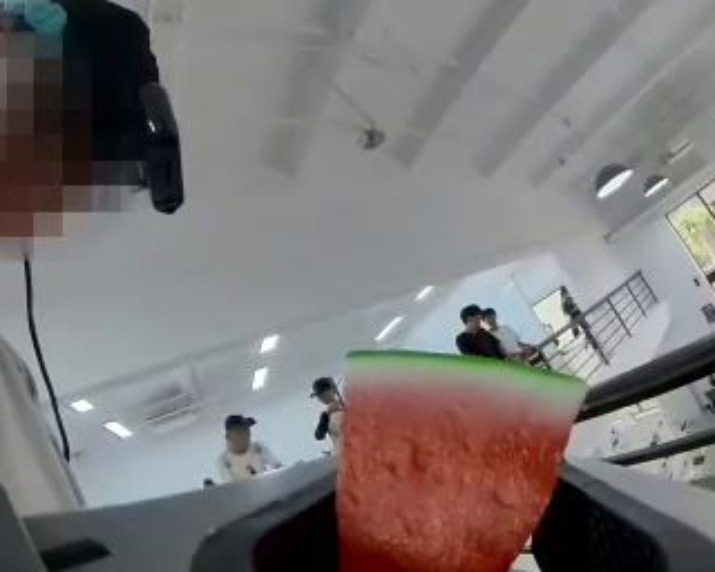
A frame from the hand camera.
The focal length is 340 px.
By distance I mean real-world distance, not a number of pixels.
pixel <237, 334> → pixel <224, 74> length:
1.80 m
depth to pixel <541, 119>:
3.61 m
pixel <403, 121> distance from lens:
3.36 m
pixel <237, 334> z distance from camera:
2.49 m
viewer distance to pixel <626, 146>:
4.53 m
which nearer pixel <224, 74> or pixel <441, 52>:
pixel <224, 74>
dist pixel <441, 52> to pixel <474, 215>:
2.08 m
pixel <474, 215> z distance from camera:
4.16 m
